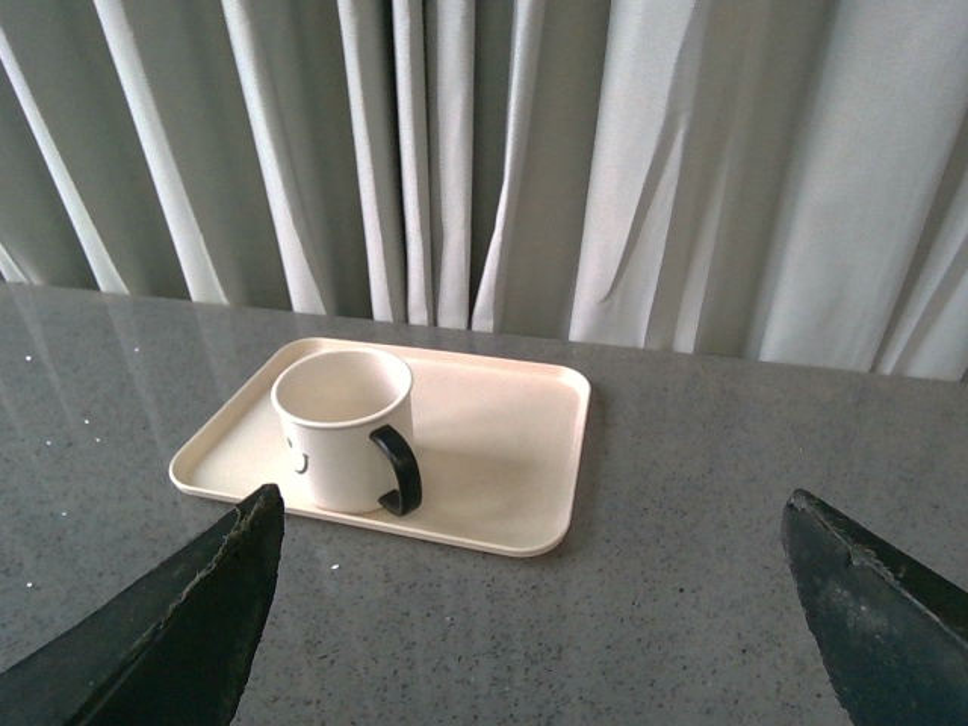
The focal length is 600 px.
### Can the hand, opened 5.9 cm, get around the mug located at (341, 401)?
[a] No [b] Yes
a

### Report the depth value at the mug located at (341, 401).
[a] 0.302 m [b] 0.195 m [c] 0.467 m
c

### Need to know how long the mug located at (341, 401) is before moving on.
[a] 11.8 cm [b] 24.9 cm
a

